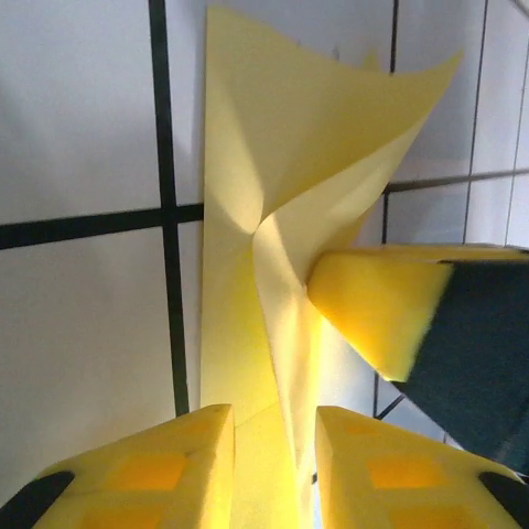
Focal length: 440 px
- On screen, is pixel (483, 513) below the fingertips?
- yes
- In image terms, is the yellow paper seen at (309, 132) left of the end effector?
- no
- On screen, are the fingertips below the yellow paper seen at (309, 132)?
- yes
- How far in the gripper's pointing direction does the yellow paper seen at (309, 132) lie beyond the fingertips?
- around 6 centimeters
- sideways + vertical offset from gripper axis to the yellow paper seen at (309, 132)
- 1 centimeter right and 5 centimeters up
